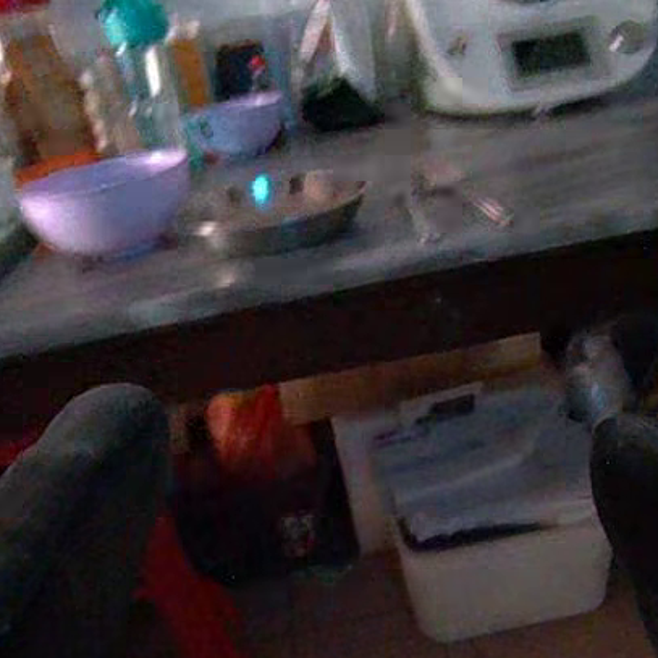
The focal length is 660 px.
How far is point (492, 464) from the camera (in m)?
0.940
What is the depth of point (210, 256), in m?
0.498
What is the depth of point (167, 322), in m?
0.439
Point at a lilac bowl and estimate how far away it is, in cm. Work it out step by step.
Pixel: (112, 206)
Edges: (29, 227), (188, 189)
Size in pixels = √((188 − 29)² + (227 − 189)²) = 163 px
Real size ≈ 12.7 cm
Depth = focal length × real size / size in pixels = 660 × 12.7 / 163 = 51.4 cm
